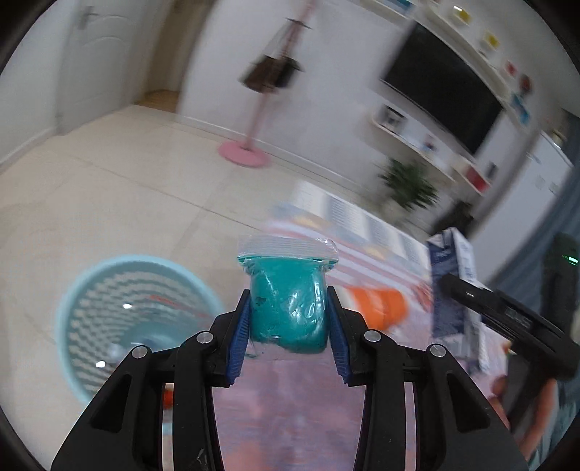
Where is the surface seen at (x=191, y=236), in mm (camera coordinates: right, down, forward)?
(-385, -14, 819)

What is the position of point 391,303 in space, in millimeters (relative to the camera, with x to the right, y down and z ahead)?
(138, 87, 274)

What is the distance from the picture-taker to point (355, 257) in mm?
416

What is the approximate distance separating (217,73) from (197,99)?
0.911ft

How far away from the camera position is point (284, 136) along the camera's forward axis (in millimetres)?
1600

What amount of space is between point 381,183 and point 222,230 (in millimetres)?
1414

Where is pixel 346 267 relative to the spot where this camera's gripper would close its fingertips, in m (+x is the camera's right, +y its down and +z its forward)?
(0.099, 0.015, 0.254)

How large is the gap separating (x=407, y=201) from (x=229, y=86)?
161.9 centimetres

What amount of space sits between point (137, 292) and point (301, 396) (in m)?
0.336

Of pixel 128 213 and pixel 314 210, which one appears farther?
pixel 128 213

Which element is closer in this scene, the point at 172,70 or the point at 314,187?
the point at 314,187

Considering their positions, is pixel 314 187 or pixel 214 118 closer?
pixel 314 187

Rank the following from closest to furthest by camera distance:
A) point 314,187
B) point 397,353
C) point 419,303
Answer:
point 397,353 → point 419,303 → point 314,187

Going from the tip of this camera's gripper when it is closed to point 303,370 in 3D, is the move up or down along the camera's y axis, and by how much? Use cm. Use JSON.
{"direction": "down", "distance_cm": 11.5}

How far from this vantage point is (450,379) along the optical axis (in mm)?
48

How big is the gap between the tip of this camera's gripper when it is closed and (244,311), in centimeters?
4.0

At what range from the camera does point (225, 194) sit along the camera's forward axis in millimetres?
1089

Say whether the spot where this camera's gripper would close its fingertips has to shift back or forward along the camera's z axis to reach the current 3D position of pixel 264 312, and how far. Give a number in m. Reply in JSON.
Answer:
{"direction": "back", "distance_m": 0.031}

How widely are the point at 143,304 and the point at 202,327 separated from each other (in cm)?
14.7

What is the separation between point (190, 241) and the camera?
0.797 meters

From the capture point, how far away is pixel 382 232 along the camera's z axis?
22.21 inches

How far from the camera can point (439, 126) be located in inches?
52.66

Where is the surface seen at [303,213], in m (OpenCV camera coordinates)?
(0.028, -0.053, 0.446)

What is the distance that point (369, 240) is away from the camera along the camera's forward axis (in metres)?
0.503

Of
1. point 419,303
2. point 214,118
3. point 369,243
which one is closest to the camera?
point 419,303

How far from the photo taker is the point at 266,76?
105.8 centimetres

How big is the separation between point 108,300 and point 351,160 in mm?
1758
